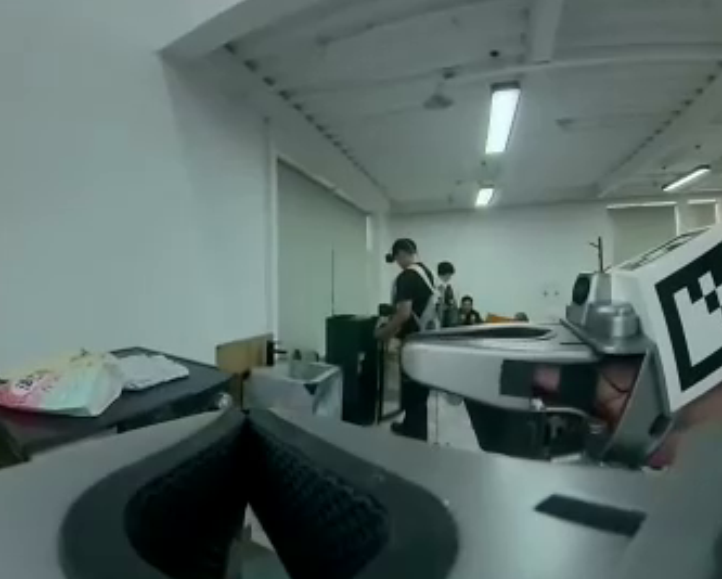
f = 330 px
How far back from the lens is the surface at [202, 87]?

The z-distance from the camera to the surface at [202, 87] is 158.3 centimetres.

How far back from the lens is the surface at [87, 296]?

The z-distance from the camera to the surface at [87, 296] is 98.8 centimetres.

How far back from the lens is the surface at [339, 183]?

The z-distance from the camera to the surface at [339, 183] is 394.3 centimetres.

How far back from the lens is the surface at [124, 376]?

The z-distance from the camera to the surface at [124, 376] is 61.0 centimetres.

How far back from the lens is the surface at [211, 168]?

The z-distance from the camera to the surface at [211, 168] is 170.8 centimetres.

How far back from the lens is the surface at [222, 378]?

The z-distance from the camera to the surface at [222, 378] is 79.7 centimetres.

